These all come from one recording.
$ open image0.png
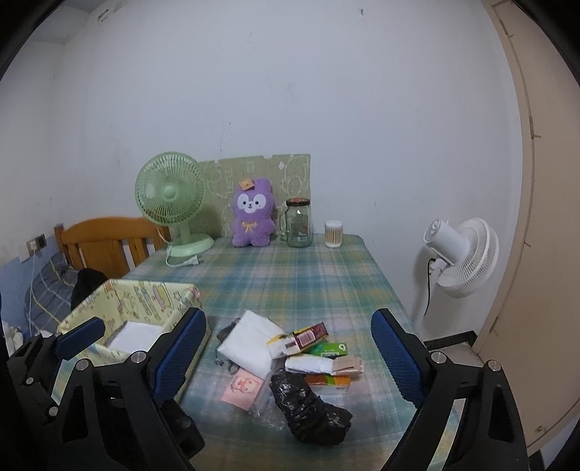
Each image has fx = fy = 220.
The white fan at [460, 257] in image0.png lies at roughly 56.5 cm from the camera.
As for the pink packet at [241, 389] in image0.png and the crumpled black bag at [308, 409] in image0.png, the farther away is the pink packet.
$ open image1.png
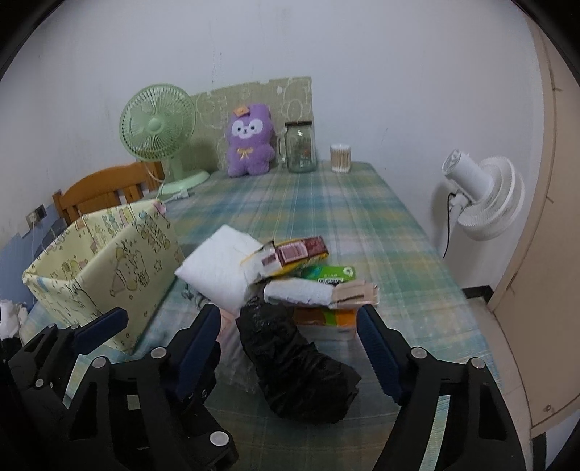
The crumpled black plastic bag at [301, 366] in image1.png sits 12.7 cm from the camera.
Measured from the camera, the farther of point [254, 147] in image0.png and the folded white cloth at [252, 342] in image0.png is point [254, 147] in image0.png.
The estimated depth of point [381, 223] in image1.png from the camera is 32.3 cm.
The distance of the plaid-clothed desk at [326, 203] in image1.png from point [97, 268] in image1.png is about 36.1 cm.
